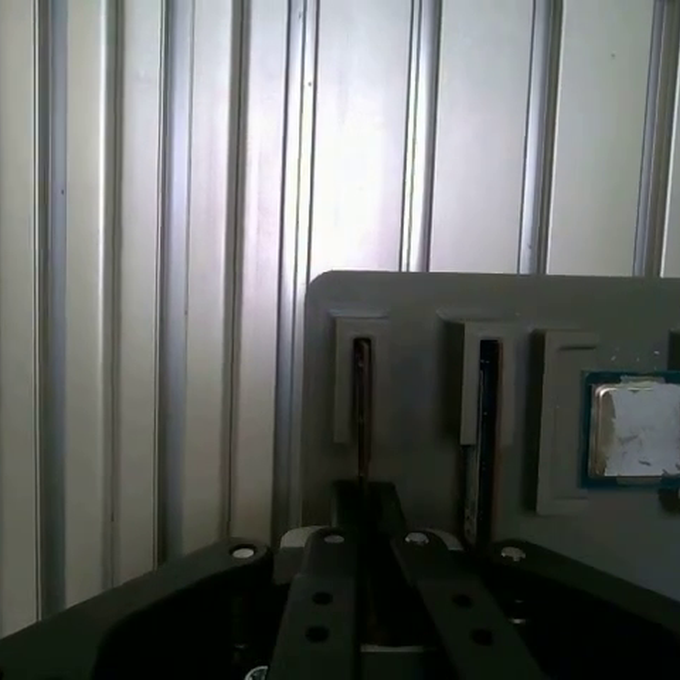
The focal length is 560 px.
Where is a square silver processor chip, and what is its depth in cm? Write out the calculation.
Location: (641, 414)
Edges: (641, 377), (641, 482)
Size in the image = 482 - 377 = 105 px
Real size ≈ 3.3 cm
Depth = focal length * real size / size in the image = 560 * 3.3 / 105 = 17.6 cm
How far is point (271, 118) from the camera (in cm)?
17.8
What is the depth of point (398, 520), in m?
0.132
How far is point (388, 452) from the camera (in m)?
0.179
